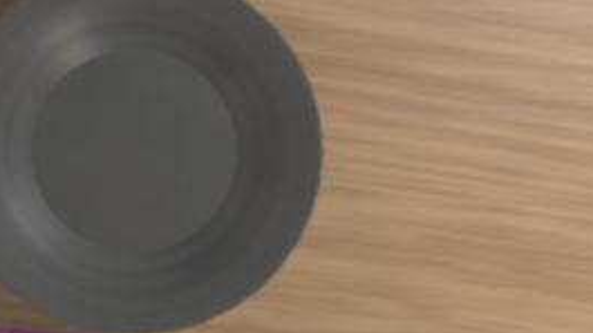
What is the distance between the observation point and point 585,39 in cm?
45.7

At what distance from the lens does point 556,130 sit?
46.6 centimetres

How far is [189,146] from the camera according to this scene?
431 millimetres

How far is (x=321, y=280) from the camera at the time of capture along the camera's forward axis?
0.466 meters

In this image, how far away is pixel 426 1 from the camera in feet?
1.438
